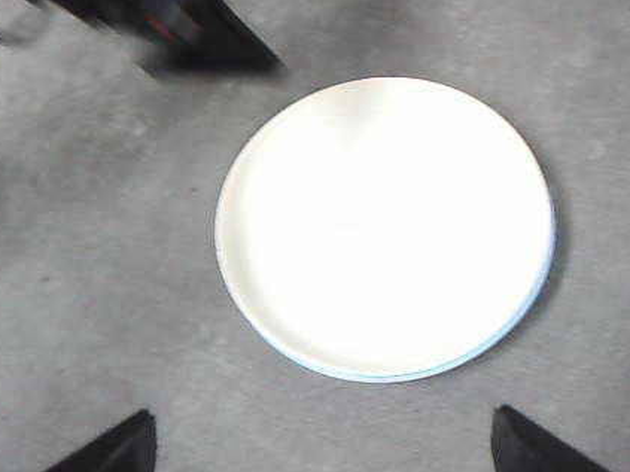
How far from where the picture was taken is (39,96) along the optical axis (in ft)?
1.87

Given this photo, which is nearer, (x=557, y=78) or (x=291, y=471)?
(x=291, y=471)

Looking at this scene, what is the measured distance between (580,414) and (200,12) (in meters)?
0.30

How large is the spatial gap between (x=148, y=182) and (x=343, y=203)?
0.15m

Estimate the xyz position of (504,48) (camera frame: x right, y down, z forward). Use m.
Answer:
(0.138, -0.137, 0.497)

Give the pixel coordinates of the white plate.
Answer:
(386, 219)

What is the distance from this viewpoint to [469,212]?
43.1 centimetres

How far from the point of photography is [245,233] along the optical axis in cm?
45.1

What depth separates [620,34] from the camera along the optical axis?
48.0cm

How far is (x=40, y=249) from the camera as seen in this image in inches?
19.33

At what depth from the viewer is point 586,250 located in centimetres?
40.7

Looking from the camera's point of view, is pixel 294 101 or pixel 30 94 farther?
pixel 30 94

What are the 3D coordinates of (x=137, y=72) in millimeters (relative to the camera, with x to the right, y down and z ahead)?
(-145, -134, 559)

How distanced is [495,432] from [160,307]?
14.03 inches

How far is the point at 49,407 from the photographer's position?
0.43m

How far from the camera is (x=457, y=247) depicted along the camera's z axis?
421mm

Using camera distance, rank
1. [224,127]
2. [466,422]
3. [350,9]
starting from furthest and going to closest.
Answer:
[350,9] → [224,127] → [466,422]

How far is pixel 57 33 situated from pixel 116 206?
20.8 cm
